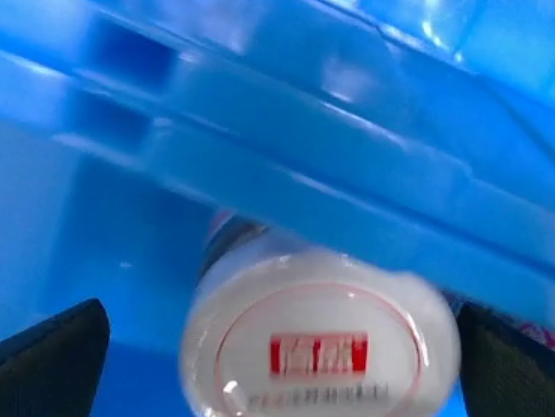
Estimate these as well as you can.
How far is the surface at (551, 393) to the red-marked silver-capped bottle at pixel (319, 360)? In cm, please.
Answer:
4.7 centimetres
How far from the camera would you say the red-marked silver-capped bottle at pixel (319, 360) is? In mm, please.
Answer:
120 millimetres
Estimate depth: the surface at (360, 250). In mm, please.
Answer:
97 millimetres
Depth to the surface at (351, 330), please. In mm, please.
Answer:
117 millimetres
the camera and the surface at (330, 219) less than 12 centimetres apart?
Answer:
Yes
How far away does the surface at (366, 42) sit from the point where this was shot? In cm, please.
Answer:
15.5 centimetres
